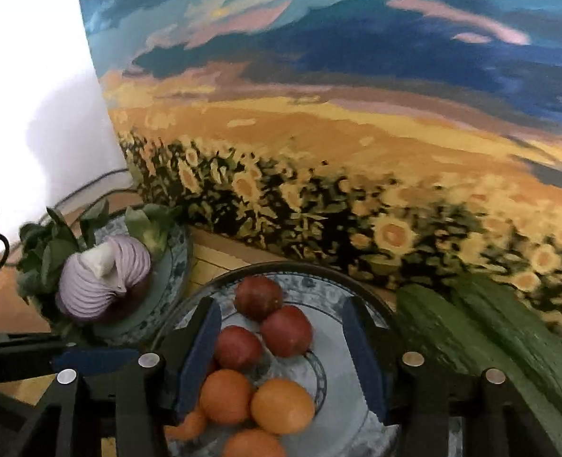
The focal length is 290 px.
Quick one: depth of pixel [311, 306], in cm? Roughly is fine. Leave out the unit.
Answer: 20
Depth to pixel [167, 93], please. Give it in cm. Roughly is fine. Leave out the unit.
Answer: 19
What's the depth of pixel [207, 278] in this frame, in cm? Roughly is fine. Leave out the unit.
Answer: 24
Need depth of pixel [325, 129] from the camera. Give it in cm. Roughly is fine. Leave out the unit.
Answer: 15
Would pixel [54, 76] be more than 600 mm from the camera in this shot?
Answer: no
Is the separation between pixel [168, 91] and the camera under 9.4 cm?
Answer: no
